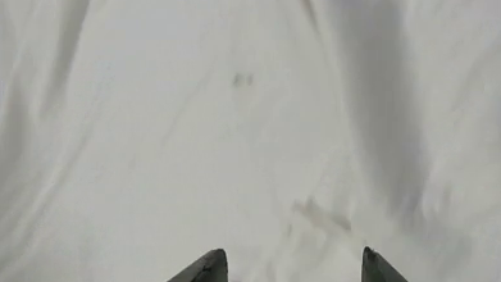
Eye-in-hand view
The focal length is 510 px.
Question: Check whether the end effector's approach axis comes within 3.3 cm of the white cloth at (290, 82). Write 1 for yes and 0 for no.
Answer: 0

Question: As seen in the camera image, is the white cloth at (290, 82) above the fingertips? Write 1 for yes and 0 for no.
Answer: 1

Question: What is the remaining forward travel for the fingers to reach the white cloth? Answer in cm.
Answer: 18.9 cm

